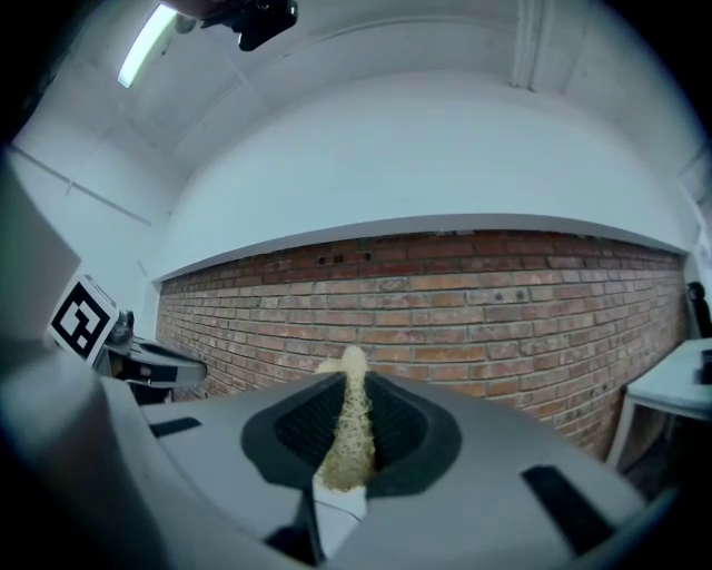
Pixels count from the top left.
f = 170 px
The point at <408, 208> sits 46.5 cm from the camera.
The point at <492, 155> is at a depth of 42.2 cm.
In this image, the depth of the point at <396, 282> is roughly 56.7 cm.
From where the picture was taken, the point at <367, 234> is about 56.5 cm away.
